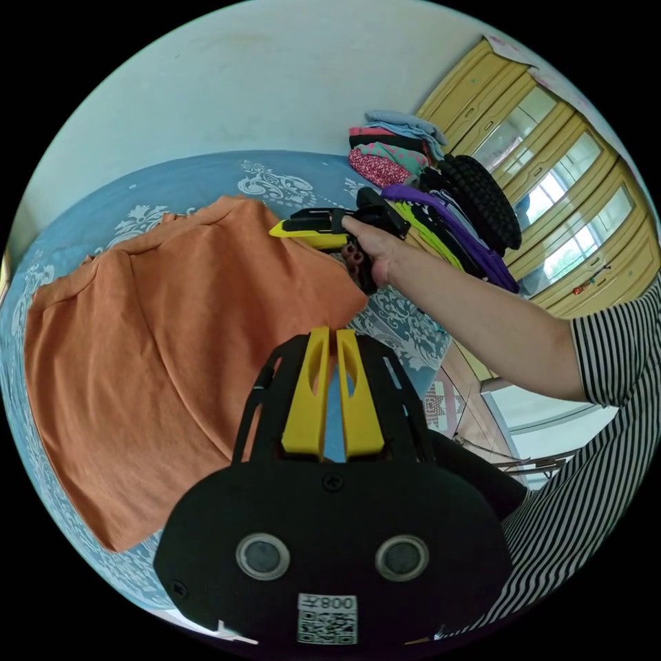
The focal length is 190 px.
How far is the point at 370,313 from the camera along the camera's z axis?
13.85 inches

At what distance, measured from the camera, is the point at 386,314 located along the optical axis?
14.54 inches

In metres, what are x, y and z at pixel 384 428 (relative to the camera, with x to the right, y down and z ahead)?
(0.019, 0.034, 0.067)

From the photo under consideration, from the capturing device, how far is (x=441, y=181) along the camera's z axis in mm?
536

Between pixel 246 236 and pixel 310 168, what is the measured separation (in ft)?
2.015

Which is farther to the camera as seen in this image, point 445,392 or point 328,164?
point 445,392

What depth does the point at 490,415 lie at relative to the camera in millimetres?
1410

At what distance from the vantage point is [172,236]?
0.221m

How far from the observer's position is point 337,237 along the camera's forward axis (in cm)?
24.9

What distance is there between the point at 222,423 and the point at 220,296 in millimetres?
141

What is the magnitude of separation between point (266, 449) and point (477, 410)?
6.266 feet

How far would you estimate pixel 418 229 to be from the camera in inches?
14.38

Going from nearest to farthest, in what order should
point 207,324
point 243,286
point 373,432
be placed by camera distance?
1. point 373,432
2. point 207,324
3. point 243,286

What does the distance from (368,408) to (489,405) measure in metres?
2.036

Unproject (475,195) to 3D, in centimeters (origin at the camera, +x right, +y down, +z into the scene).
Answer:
(49.5, -49.3, 45.4)

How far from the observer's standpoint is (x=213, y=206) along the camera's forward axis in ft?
0.912

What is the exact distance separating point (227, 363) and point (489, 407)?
211.5 centimetres

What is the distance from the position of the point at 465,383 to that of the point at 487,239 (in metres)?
1.262

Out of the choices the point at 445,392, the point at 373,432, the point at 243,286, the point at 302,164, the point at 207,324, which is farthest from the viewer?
the point at 445,392

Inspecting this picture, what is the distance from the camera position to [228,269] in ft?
0.737

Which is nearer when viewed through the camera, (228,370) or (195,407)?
(195,407)

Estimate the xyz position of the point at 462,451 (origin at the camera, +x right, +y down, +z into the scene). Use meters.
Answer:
(0.213, 0.187, 0.243)

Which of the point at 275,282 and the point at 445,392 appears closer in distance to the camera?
the point at 275,282
